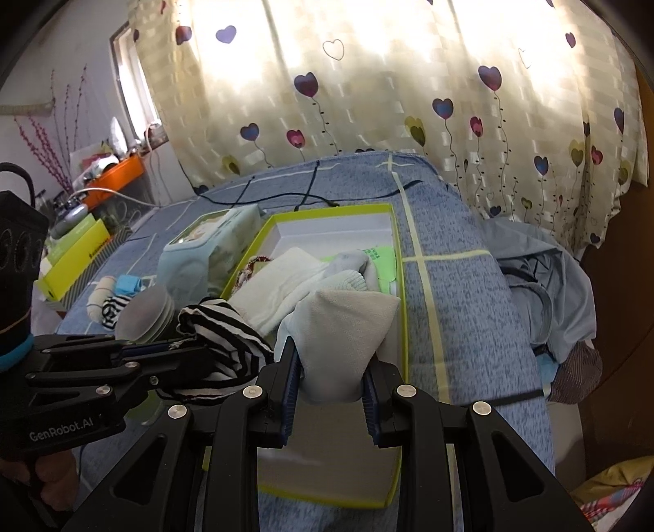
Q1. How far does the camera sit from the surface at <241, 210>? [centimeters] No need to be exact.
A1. 29 centimetres

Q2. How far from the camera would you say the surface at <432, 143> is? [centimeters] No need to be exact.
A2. 47 centimetres

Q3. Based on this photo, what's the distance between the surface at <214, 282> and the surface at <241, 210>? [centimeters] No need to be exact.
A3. 11 centimetres

